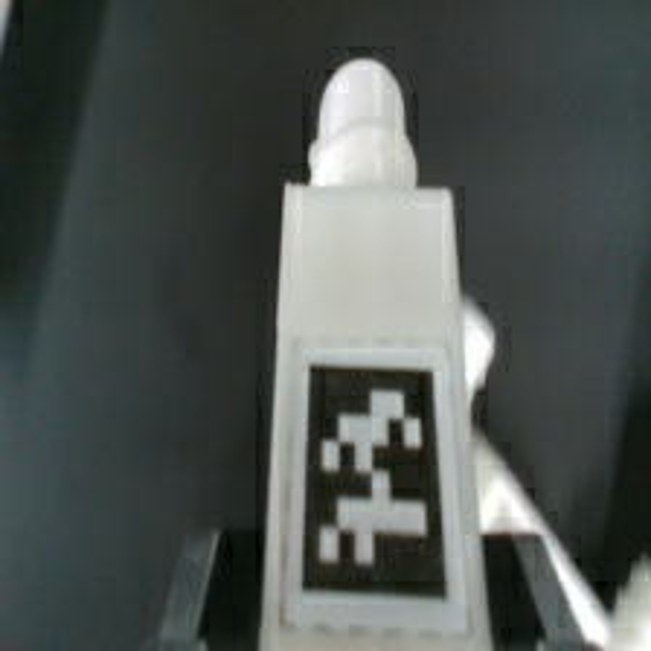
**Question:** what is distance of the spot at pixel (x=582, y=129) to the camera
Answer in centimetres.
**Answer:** Approx. 15 cm

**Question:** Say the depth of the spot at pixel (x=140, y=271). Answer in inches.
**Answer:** Approx. 6 in

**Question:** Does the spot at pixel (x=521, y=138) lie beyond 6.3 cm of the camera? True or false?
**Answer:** True

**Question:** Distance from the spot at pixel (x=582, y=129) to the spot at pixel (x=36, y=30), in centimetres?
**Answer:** Approx. 19 cm

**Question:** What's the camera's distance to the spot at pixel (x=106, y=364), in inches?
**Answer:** Approx. 6 in

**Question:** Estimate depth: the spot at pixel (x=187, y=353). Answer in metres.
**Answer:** Approx. 0.16 m

